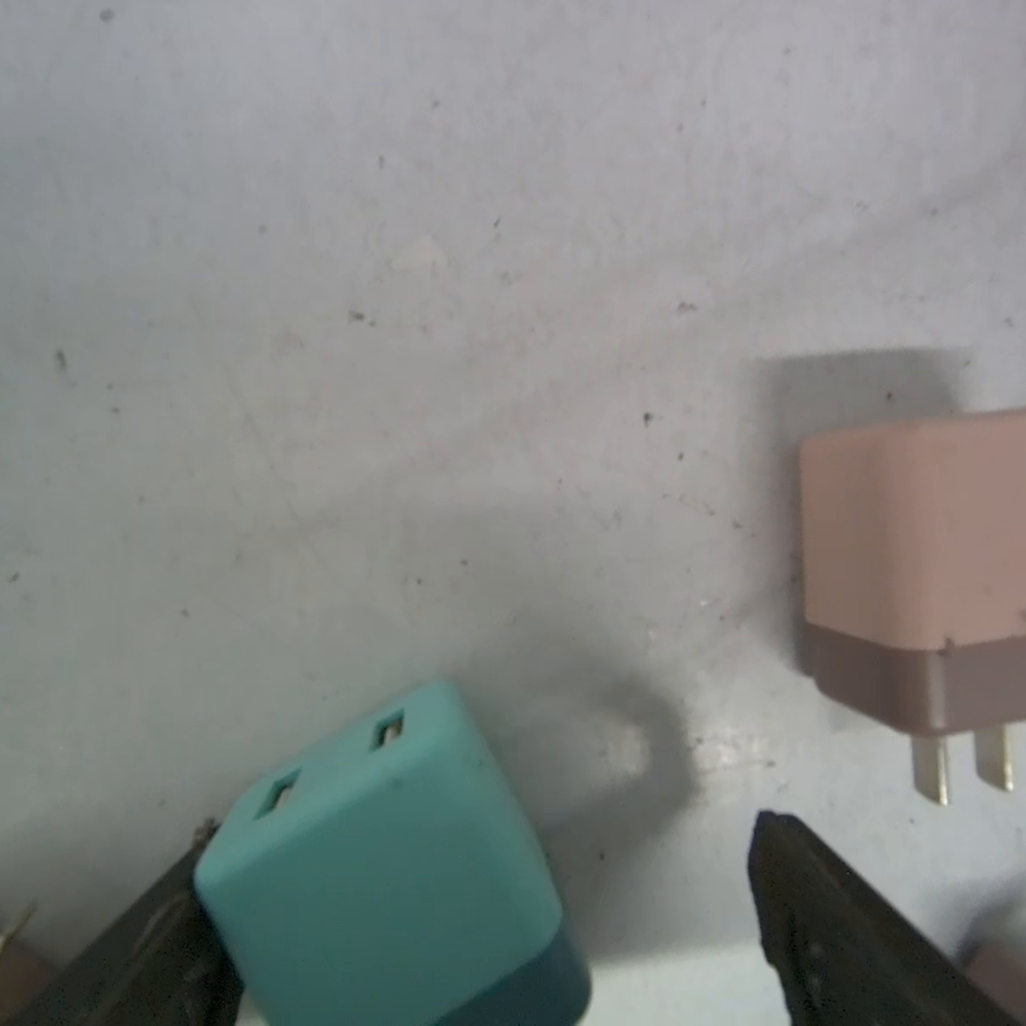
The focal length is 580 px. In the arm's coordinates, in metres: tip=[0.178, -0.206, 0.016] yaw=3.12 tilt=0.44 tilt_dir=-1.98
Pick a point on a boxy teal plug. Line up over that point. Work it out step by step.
Boxy teal plug: pixel (386, 878)
Where the gripper would land: (485, 839)
Gap right in the image: about -0.016 m
Gap up in the image: about 0.011 m (as if seen from straight overhead; perspective puts the point's pixel below the landing spot)
Image right, in the arm's axes = (cos(yaw), sin(yaw)) = (cos(3.12), sin(3.12)) = (-1.000, 0.022)
Image up, in the arm's axes = (-sin(yaw), cos(yaw)) = (-0.022, -1.000)
Move = gap right * image right + gap up * image up = -0.016 * (-1.000, 0.022) + 0.011 * (-0.022, -1.000) = (0.016, -0.011) m
Target = tip + move = (0.178, -0.206) + (0.016, -0.011) = (0.194, -0.217) m
Distance to move = sqrt(0.016^2 + (-0.011)^2) = 0.019 m
Lined up to begin with (within 0.02 m)? 0.019 < 0.02, so yes
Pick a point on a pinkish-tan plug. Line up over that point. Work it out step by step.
Pinkish-tan plug: pixel (955, 549)
Where the gripper would land: (485, 839)
Gap right in the image: about 0.066 m
Gap up in the image: about 0.045 m
Image right, in the arm's axes = (cos(yaw), sin(yaw)) = (cos(3.12), sin(3.12)) = (-1.000, 0.022)
Image up, in the arm's axes = (-sin(yaw), cos(yaw)) = (-0.022, -1.000)
Move = gap right * image right + gap up * image up = 0.066 * (-1.000, 0.022) + 0.045 * (-0.022, -1.000) = (-0.067, -0.044) m
Target = tip + move = (0.178, -0.206) + (-0.067, -0.044) = (0.111, -0.250) m
Distance to move = sqrt((-0.067)^2 + (-0.044)^2) = 0.080 m
Lined up to begin with (within 0.02 m)? 0.080 >= 0.02, so no
